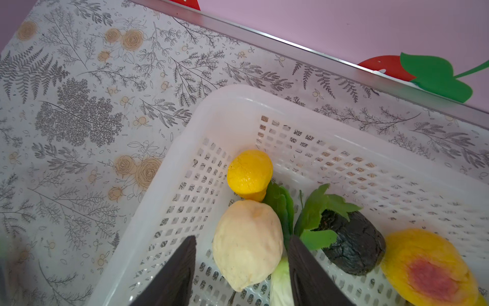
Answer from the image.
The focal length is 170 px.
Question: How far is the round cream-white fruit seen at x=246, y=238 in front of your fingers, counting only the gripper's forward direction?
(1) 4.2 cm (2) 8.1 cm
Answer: 1

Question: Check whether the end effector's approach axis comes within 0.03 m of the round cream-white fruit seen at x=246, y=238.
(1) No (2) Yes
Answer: 1

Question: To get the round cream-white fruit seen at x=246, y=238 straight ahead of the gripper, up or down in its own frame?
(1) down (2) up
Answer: 1

